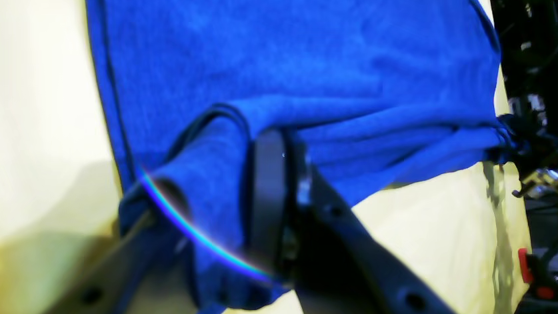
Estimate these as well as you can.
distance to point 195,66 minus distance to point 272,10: -46 mm
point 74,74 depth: 116 mm
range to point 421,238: 297 mm
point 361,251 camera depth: 73 mm
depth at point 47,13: 112 mm
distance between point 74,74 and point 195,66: 48 mm
